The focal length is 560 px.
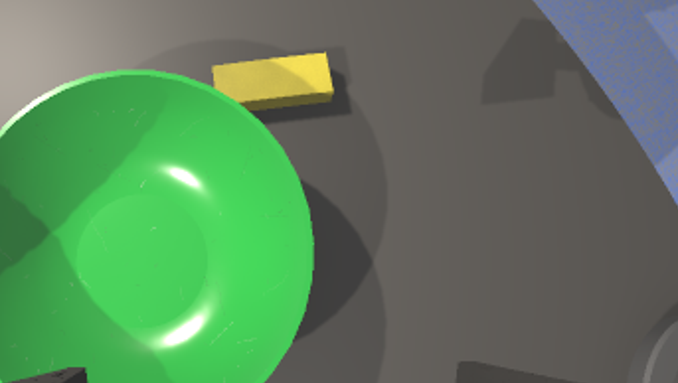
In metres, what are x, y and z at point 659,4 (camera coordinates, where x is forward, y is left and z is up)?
(1.452, -0.989, 0.556)

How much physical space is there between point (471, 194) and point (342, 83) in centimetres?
9.9

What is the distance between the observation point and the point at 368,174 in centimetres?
31.7

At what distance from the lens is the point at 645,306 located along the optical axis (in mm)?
324

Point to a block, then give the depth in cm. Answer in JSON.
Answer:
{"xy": [275, 81], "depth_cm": 30.5}

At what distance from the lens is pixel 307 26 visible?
33.3 centimetres

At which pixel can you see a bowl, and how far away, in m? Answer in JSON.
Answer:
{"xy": [135, 249], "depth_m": 0.286}

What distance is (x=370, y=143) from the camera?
321 mm

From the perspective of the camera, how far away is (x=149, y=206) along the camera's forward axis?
292mm

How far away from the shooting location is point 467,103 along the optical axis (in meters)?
0.335

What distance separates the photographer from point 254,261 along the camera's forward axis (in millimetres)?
281

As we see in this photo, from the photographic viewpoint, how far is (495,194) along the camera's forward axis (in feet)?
1.066

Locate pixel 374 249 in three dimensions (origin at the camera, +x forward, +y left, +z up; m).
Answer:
(0.308, -0.020, -0.032)
